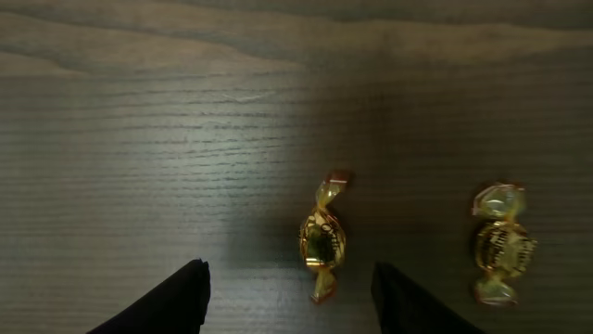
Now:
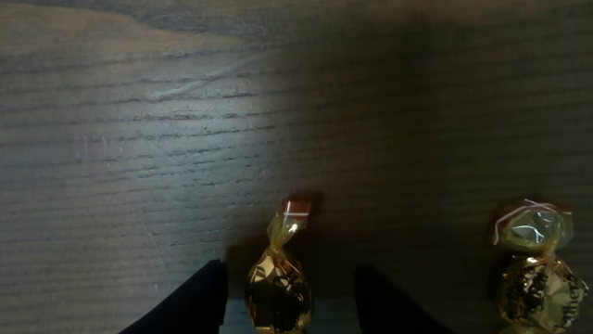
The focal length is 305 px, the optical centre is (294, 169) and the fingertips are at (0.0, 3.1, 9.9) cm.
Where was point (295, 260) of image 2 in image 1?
[334, 216]
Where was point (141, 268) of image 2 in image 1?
[219, 221]
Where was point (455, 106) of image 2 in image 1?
[447, 116]
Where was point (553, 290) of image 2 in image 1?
[511, 241]
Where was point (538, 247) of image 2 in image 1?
[503, 215]
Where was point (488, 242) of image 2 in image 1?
[469, 213]
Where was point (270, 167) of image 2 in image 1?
[318, 152]
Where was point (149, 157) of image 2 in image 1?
[234, 140]
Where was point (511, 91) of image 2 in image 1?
[485, 108]
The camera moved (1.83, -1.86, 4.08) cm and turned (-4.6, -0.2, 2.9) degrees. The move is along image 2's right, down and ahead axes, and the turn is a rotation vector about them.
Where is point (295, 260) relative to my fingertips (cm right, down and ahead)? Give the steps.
Same point in image 1: (334, 216)
Lens distortion: small
With the camera's turn undone = (334, 216) rotated by (4.6, 0.2, -2.9) degrees = (336, 189)
Parallax in y = 189 - 260 = -71 px
Pixels from centre = 189 - 169 = 20 px
Depth = (focal length * move down - pixels from centre * move ahead) / parallax = (305 * (-1.86) - 20 * 4.08) / (-71) = (-567.3 - 81.6) / (-71) = -648.9 / (-71) = 9.1 cm
Right of the camera = (x - centre x) * depth / focal length = (295 - 294) * 9.1 / 305 = 0.0 cm
Down from the camera = (y - centre y) * depth / focal length = (260 - 169) * 9.1 / 305 = 2.7 cm
Offset = (right, down, depth) - fingertips = (0.0, 2.7, 9.1) - (0.0, 3.1, 9.9) = (0.0, -0.4, -0.8) cm
Would the fingertips close on that exact spot? yes
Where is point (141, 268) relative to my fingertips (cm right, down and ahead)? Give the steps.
Same point in image 1: (219, 221)
Lens distortion: small
With the camera's turn undone = (219, 221) rotated by (4.6, 0.2, -2.9) degrees = (223, 200)
Parallax in x = 223 - 141 = 82 px
Pixels from centre = 223 - 294 = -71 px
Depth = (focal length * move right - pixels from centre * move ahead) / parallax = (305 * 1.83 - (-71) * 4.08) / 82 = (558.15 - (-289.68)) / 82 = 847.83 / 82 = 10.3 cm
Right of the camera = (x - centre x) * depth / focal length = (141 - 294) * 10.3 / 305 = -5.2 cm
Down from the camera = (y - centre y) * depth / focal length = (268 - 169) * 10.3 / 305 = 3.3 cm
Offset = (right, down, depth) - fingertips = (-5.2, 3.3, 10.3) - (0.0, 3.1, 9.9) = (-5.2, 0.2, 0.4) cm
Would the fingertips close on that exact spot? no
